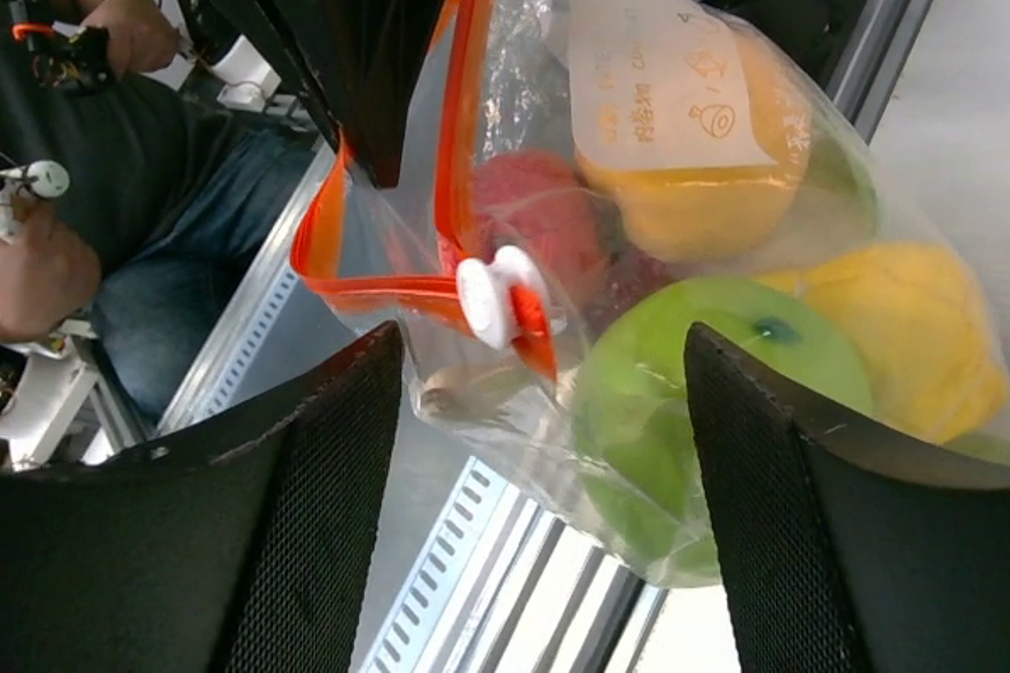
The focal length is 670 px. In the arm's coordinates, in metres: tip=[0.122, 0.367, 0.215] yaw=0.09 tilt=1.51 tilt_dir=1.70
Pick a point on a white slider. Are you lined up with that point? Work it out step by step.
White slider: at (500, 297)
Where the gripper would land if lowered vertically: (807, 529)
Error right in the image ~ -0.006 m
Error up in the image ~ 0.012 m
Image right, in the arm's axes = (cos(yaw), sin(yaw)) = (cos(0.09), sin(0.09)) = (0.996, 0.090)
Image up, in the arm's axes = (-sin(yaw), cos(yaw)) = (-0.090, 0.996)
Move = error right * image right + error up * image up = -0.006 * (0.996, 0.090) + 0.012 * (-0.090, 0.996) = (-0.007, 0.011) m
New position = tip + move = (0.122, 0.367) + (-0.007, 0.011) = (0.115, 0.378) m
Length of the move = sqrt((-0.007)**2 + 0.011**2) = 0.013 m
Lined up (within 0.02 m)? 0.013 < 0.02, so yes
